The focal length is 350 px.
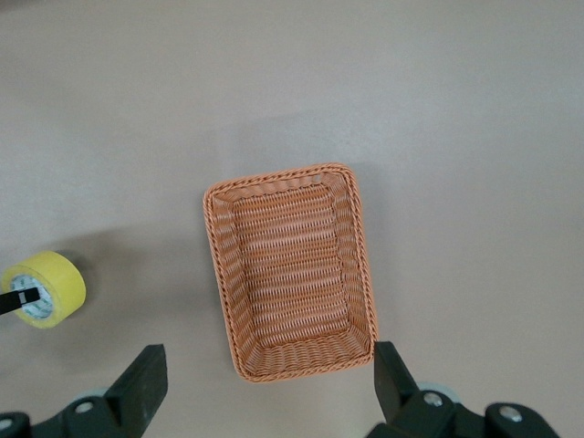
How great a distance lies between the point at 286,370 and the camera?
23.72 inches

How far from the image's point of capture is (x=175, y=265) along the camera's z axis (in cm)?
62.5

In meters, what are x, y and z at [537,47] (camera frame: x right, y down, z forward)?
(0.409, -0.290, 0.587)

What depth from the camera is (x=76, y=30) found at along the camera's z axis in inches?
22.85

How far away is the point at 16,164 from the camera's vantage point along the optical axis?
603 millimetres

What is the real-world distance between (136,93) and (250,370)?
0.508 m

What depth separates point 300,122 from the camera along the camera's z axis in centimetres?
59.9

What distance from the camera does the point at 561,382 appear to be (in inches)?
25.73

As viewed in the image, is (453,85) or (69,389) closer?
(453,85)

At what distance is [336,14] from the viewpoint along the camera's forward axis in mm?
580

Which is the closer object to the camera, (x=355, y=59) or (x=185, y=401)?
(x=355, y=59)

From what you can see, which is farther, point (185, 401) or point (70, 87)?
point (185, 401)

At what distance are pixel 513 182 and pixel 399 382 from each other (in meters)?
0.617

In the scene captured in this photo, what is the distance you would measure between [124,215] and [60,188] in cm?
12.0

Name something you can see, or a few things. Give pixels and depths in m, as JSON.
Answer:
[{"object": "tape", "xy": [46, 287], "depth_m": 0.532}]

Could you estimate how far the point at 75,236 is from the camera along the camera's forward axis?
2.030ft

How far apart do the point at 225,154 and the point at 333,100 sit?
0.204 m

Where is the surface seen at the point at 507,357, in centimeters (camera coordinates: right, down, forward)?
(39.5, 25.4, 64.8)
